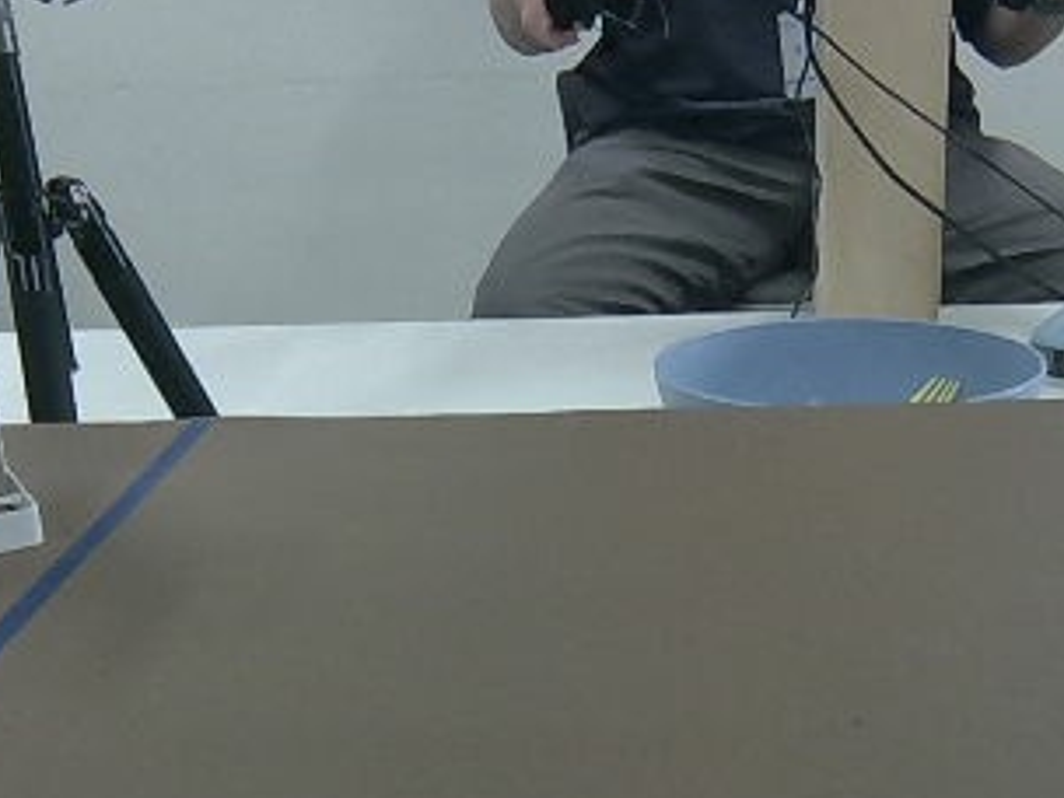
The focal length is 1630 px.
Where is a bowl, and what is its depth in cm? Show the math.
Pixel: (785, 362)
Opposite edges: (655, 365), (1040, 358)
Apparent size = √((1040 − 655)² + (365 − 358)²) = 385 px
Physical size ≈ 19.9 cm
Distance = focal length × physical size ÷ apparent size = 1630 × 19.9 ÷ 385 = 84.3 cm
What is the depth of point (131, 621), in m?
0.519
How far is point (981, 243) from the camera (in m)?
1.544
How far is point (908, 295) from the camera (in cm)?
130.2
